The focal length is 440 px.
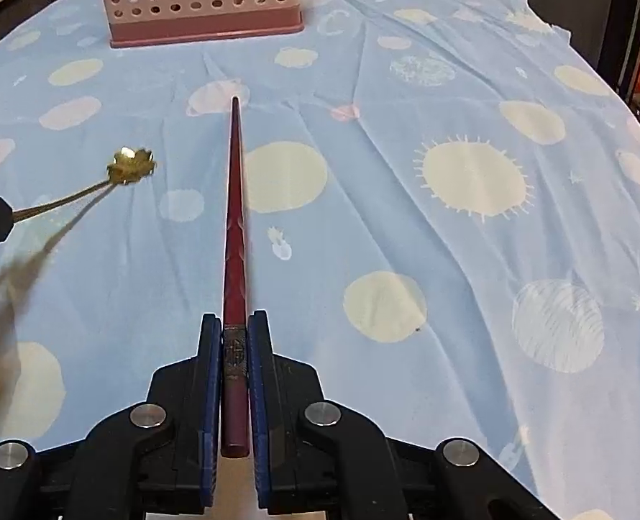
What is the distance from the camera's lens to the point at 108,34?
0.38 m

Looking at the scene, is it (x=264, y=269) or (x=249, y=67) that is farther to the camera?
(x=249, y=67)

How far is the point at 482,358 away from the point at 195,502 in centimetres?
12.7

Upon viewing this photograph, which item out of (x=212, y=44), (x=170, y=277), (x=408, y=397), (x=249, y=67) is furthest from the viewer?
(x=212, y=44)

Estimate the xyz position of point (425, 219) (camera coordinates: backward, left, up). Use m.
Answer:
(-0.208, -0.051, 0.019)

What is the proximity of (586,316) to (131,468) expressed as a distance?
0.602ft

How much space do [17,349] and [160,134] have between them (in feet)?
0.51

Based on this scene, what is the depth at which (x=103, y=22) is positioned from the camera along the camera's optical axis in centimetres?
40.2

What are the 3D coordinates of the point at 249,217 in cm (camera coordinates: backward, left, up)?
(-20.6, 3.3, 2.0)

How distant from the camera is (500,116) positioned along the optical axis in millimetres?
270

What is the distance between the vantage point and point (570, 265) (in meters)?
0.19

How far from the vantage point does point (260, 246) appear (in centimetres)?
19.5

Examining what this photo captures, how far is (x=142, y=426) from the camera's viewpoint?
7.0cm

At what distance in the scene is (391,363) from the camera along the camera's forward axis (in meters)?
0.16

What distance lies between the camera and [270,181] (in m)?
0.22

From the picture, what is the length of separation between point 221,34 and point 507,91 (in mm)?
246

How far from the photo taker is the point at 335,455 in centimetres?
7.1

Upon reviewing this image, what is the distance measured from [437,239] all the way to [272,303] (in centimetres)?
8.1

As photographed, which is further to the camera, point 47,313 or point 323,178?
point 323,178

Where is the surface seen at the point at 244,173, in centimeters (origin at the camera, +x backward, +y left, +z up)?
(-22.6, 3.9, 4.5)

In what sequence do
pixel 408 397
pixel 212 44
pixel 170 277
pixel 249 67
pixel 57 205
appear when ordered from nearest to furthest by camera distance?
pixel 408 397 < pixel 170 277 < pixel 57 205 < pixel 249 67 < pixel 212 44

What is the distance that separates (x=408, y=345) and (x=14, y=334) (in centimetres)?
16.2
